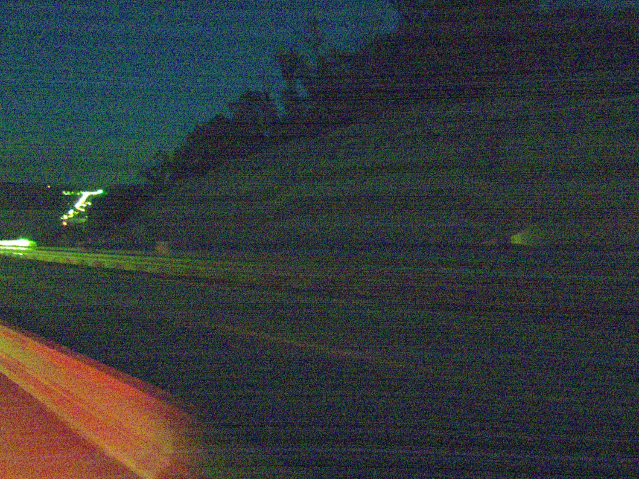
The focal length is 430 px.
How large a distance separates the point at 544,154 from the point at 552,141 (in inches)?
55.3

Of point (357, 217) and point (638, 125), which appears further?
point (357, 217)

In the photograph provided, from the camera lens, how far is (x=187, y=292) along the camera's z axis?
1141cm

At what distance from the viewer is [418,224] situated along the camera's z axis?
5201cm

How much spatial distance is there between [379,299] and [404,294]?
0.76 metres

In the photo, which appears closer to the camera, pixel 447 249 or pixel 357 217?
pixel 447 249

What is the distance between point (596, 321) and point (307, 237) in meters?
50.0

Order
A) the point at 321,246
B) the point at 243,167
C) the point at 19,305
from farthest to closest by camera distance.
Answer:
the point at 243,167 > the point at 321,246 > the point at 19,305

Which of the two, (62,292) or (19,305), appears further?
(62,292)

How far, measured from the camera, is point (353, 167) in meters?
59.3

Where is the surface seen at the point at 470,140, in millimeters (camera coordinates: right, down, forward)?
(17491, -11169, 50465)

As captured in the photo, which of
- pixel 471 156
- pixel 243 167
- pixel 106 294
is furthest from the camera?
pixel 243 167

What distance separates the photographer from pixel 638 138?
4058 cm

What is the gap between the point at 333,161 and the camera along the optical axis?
206 ft

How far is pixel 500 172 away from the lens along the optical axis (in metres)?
47.2

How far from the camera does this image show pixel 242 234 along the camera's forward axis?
235ft

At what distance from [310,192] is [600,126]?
116ft

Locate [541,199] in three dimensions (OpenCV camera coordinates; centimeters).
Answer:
(2241, -395, 4452)

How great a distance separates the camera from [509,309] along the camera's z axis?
29.0ft

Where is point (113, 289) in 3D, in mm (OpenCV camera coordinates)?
(-6013, 1424, 12132)

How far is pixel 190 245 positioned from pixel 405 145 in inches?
1625

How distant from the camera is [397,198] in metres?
54.3

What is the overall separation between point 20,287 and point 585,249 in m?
45.7
